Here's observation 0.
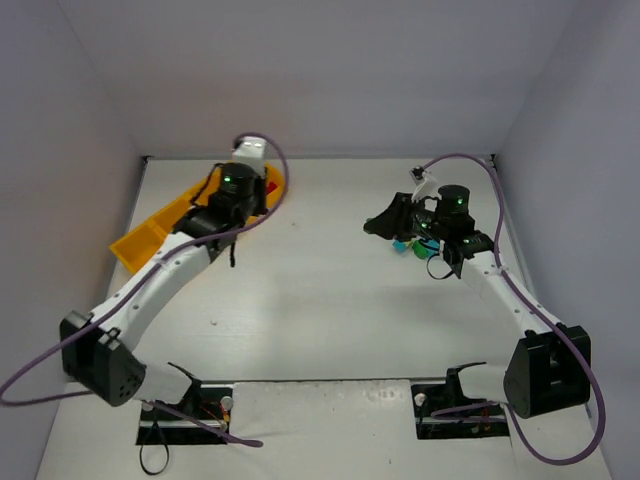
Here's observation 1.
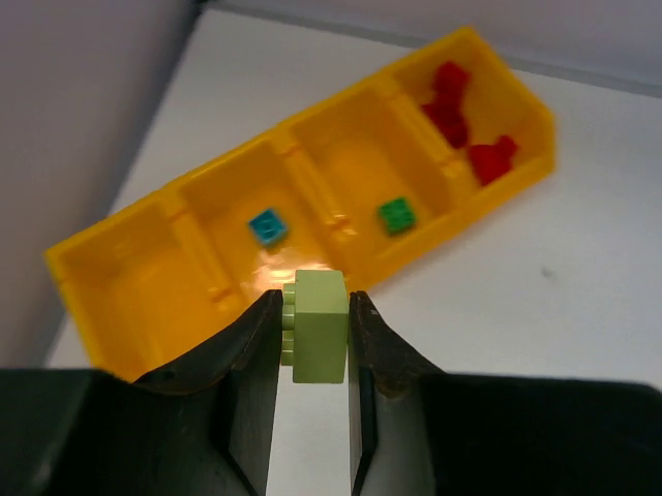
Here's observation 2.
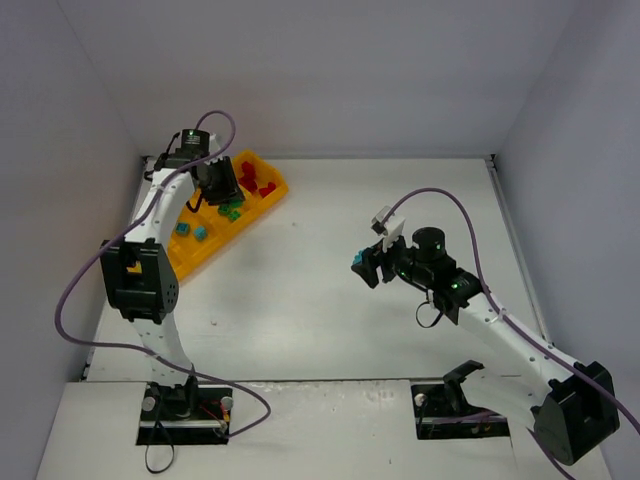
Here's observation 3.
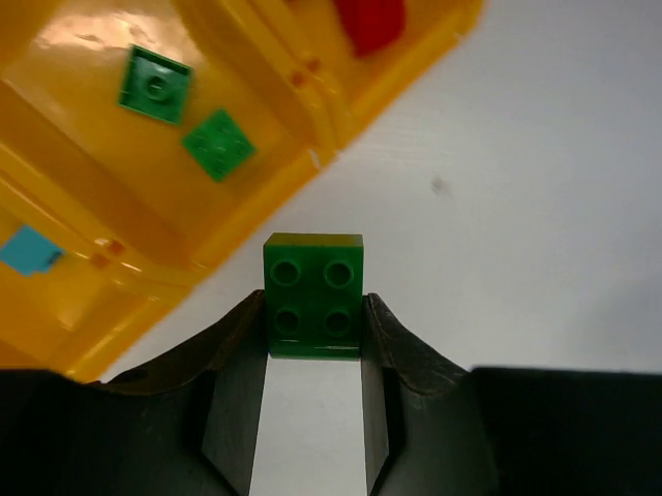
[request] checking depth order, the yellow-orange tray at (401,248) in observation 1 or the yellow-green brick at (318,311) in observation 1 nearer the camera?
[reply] The yellow-green brick.
